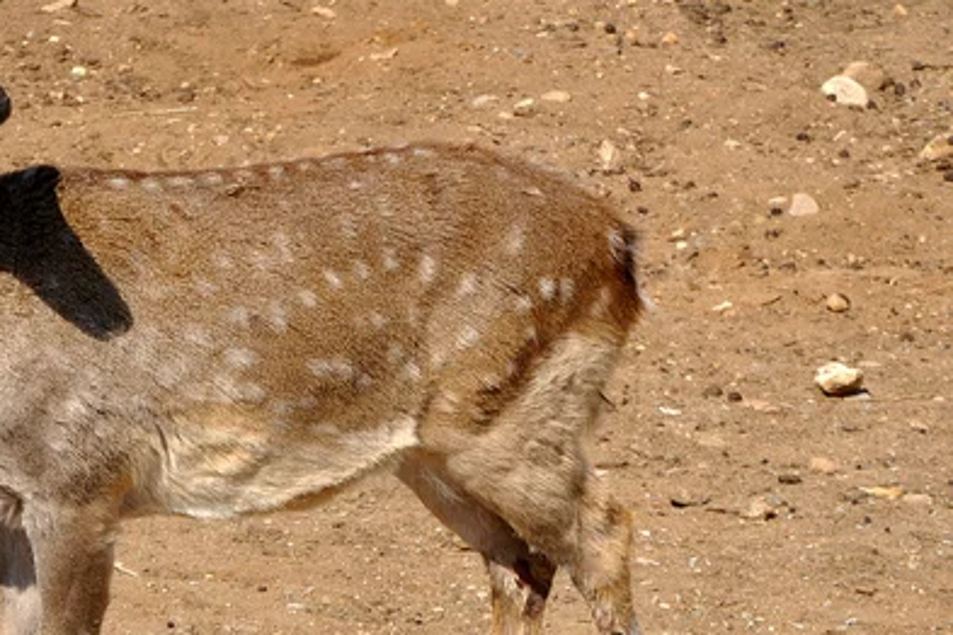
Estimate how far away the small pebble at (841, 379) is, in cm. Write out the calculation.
Opposite edges: (813, 379), (863, 379)
Actual size ~ 23.8 cm
Size in the image = 863 - 813 = 50 px
Focal length ~ 2620 px
Depth = focal length * actual size / size in the image = 2620 * 23.8 / 50 = 1247.1 cm
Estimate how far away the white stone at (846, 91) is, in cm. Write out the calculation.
Opposite edges: (824, 81), (872, 103)
Actual size ~ 29.8 cm
Size in the image = sqrt((872 - 824)**2 + (103 - 81)**2) = 53 px
Depth = focal length * actual size / size in the image = 2620 * 29.8 / 53 = 1473.1 cm
